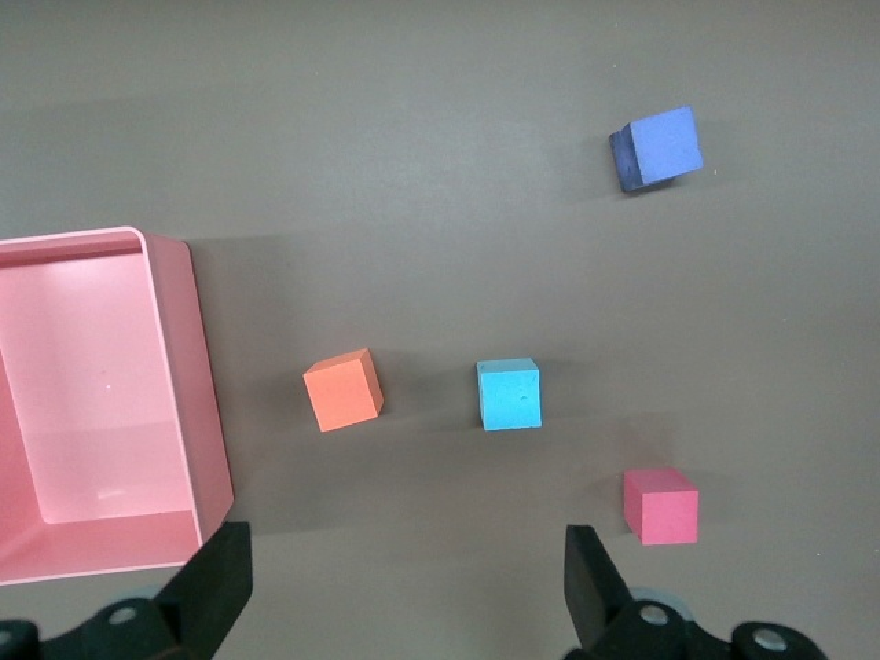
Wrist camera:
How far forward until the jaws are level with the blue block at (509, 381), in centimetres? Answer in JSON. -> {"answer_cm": 35.7}
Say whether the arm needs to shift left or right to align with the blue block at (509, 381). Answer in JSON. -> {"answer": "right"}
